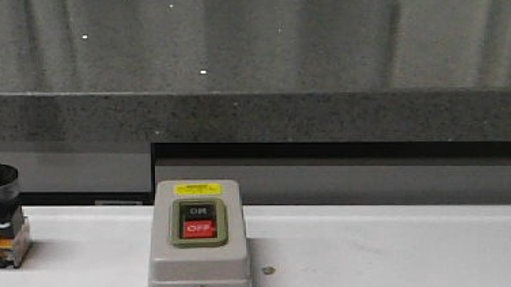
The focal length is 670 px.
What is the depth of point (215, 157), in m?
0.523
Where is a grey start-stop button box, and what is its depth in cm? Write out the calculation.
Location: (200, 260)
Edge pixels: (150, 255), (248, 252)
Apparent span = √((248 - 150)² + (255 - 252)²) = 98 px
Real span ≈ 5.5 cm
Distance from the camera = focal length × real span / apparent span = 670 × 5.5 / 98 = 37.6 cm
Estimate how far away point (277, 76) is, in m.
0.509
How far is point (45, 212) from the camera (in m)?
0.527
